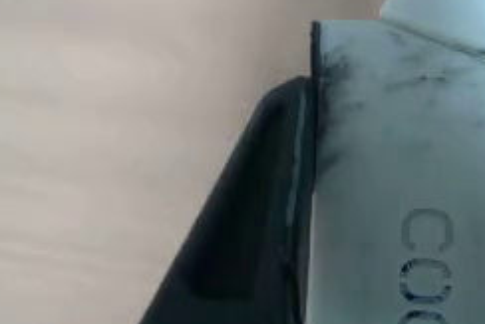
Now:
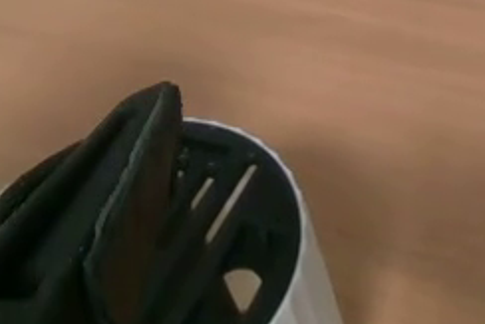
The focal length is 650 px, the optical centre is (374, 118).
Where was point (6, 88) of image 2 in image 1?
out of view
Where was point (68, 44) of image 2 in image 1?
out of view
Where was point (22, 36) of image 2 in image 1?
out of view
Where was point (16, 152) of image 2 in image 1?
out of view
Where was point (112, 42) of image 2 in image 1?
out of view
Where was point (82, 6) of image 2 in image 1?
out of view
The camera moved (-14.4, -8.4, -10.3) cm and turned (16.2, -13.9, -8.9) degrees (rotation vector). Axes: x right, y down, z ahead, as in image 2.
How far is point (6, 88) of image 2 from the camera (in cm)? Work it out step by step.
Same point in image 1: out of view, so can't triangulate
Estimated depth ≈ 66.2 cm
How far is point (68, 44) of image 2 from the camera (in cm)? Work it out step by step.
Same point in image 1: out of view, so can't triangulate
Estimated depth ≈ 70.6 cm
